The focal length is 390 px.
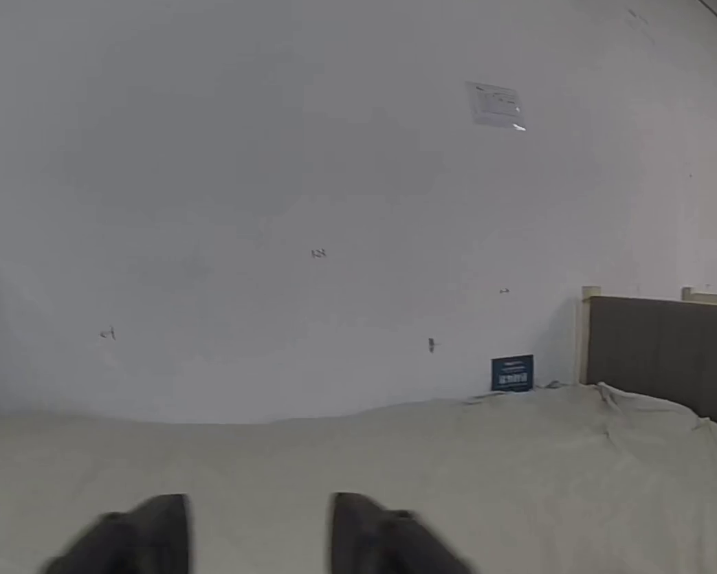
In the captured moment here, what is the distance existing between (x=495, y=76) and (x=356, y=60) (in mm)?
517

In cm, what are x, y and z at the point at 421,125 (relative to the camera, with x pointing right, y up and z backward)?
(21.8, 51.3, -119.5)

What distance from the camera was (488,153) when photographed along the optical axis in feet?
4.105

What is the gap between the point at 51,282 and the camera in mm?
929

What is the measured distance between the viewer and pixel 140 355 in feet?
3.258

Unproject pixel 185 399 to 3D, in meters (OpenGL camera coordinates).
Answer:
(-0.495, -0.329, -1.020)

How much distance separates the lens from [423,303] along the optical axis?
1.190m

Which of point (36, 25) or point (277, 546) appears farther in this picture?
point (36, 25)

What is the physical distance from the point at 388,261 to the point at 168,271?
2.116ft

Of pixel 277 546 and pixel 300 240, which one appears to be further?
pixel 300 240

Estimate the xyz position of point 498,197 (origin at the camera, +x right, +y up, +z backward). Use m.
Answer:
(0.473, 0.298, -1.256)

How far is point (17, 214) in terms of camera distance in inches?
35.31

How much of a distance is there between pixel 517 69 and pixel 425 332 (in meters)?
1.052

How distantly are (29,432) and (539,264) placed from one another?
166.9 centimetres

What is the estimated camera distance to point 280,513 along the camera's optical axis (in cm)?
54.2

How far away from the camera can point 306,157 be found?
1.109 m

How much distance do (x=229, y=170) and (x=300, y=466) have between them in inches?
32.29

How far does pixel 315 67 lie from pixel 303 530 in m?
1.226

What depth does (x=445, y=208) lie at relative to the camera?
1.210 meters

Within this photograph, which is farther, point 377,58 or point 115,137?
point 377,58

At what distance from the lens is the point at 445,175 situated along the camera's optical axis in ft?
3.976
